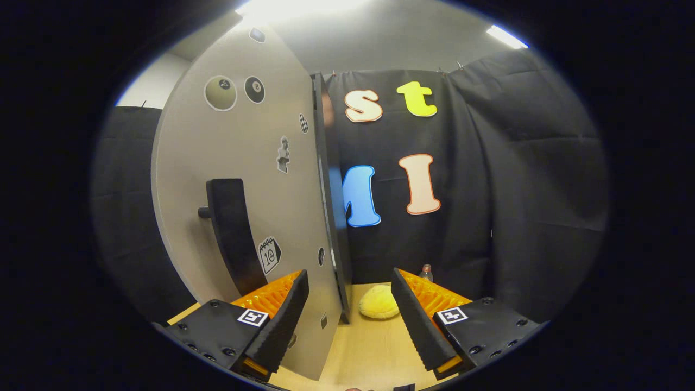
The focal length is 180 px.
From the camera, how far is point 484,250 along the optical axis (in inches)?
26.46

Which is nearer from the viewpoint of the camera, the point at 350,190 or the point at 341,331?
the point at 341,331

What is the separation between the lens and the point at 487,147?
60.1cm

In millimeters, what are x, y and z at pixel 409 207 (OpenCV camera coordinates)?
(252, 26, 760)

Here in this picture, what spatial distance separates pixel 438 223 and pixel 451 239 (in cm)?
11.3

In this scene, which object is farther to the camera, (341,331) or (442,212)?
(442,212)

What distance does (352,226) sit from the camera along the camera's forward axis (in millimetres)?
777

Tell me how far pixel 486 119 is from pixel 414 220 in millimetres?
672

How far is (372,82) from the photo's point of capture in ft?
2.389

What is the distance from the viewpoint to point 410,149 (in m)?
0.740

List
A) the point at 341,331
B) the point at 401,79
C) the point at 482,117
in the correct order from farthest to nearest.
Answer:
the point at 401,79 > the point at 482,117 > the point at 341,331

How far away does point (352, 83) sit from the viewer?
73.4 cm

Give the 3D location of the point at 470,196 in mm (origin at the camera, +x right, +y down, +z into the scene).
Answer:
(541, -33, 685)

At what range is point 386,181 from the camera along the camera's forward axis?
0.759 meters

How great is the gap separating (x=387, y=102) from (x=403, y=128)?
17.9 centimetres

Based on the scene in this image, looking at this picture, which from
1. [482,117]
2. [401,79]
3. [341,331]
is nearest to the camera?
[341,331]

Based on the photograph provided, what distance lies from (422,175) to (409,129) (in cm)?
25.3

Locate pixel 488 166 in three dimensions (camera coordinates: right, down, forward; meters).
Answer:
(0.625, -0.187, 0.620)

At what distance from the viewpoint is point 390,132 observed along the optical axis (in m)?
0.741

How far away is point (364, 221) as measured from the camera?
0.770m

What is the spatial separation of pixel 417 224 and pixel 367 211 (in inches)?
9.36

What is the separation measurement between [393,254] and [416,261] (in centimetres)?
12.3
